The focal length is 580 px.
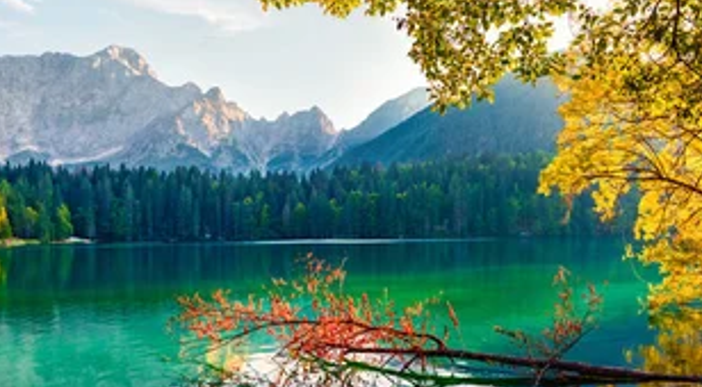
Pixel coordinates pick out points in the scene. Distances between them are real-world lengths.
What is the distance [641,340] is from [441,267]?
40809mm

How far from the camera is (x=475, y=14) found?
8613 millimetres

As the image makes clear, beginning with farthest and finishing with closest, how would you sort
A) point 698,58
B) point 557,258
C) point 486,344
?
1. point 557,258
2. point 486,344
3. point 698,58

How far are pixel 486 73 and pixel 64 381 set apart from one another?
16495mm

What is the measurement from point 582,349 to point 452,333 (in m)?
5.79

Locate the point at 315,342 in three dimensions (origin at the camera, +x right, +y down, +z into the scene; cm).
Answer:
(-89, 399, 1517)

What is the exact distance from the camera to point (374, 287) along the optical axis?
1717 inches

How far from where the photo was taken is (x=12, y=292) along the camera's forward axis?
43.0 m

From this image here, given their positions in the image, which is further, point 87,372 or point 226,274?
point 226,274

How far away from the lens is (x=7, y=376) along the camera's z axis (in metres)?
19.4

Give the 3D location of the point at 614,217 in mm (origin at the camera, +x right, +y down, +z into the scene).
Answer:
(7851, 742, 16586)

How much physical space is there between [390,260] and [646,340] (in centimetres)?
5340

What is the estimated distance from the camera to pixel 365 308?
15.6 metres

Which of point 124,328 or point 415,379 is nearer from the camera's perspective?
point 415,379

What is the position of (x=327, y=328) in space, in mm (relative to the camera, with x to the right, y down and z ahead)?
(-584, 3621, 15134)

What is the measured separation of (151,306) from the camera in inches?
1411

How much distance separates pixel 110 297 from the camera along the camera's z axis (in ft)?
134

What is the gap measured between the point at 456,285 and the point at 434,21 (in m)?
37.0

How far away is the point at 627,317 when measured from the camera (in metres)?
27.5

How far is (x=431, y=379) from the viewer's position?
1490cm

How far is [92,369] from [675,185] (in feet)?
64.1

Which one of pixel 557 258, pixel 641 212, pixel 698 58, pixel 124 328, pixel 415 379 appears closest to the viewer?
pixel 698 58

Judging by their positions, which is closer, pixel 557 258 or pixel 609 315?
pixel 609 315
